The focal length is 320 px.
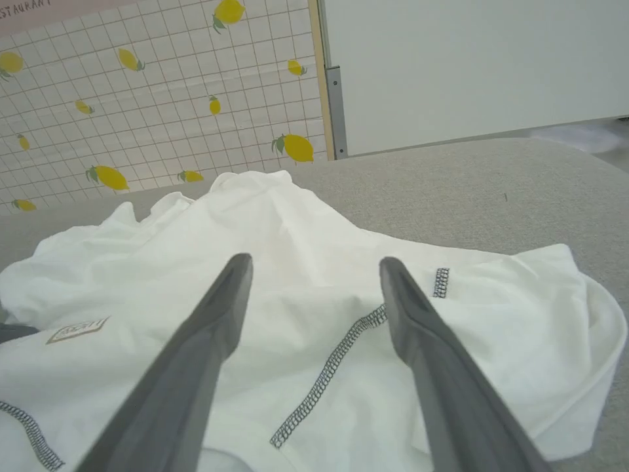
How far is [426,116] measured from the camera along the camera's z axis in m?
1.063

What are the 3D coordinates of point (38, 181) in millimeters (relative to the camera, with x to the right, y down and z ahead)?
(-876, -174, 980)

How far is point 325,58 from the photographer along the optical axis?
3.042 feet

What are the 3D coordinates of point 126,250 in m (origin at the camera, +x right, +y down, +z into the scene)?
(-0.175, 0.013, 0.296)

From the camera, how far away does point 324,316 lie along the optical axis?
0.197 m

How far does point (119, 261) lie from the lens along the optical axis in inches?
10.94

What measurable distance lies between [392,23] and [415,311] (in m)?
1.036

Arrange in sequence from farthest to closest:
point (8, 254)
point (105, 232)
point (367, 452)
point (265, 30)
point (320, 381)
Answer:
point (265, 30), point (8, 254), point (105, 232), point (320, 381), point (367, 452)

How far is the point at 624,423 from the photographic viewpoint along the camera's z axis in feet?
0.521

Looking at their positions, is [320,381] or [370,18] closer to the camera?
[320,381]

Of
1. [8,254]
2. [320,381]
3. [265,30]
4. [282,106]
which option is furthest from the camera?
[282,106]

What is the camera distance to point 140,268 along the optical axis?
0.274m

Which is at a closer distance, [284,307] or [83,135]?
[284,307]

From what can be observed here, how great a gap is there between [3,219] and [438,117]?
44.34 inches

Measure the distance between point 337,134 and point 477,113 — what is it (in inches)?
18.48

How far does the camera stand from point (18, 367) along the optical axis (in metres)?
0.196

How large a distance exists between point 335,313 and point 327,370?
3.5 centimetres

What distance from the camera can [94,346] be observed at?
202 millimetres

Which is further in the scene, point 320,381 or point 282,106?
point 282,106

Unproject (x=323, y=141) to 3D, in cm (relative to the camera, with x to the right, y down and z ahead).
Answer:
(2.7, -27.5, 94.7)

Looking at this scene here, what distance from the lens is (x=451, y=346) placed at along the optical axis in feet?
0.247

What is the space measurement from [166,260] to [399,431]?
21.9 cm

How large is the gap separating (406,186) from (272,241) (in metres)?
0.175
